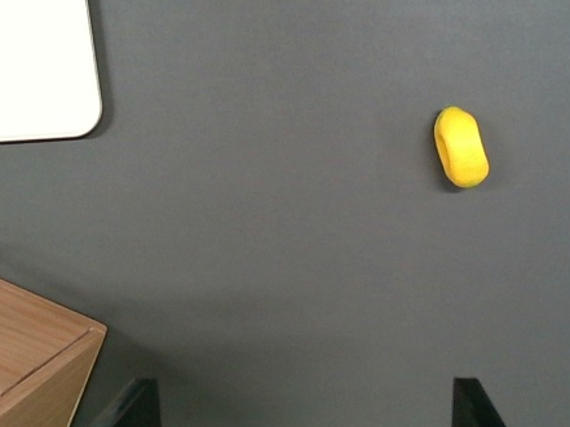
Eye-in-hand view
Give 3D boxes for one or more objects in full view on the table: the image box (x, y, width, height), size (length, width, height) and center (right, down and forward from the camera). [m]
1. yellow foam peanut: [434, 107, 56, 81], [0.081, 0.043, 0.056], [0.177, -0.069, 0.503] m

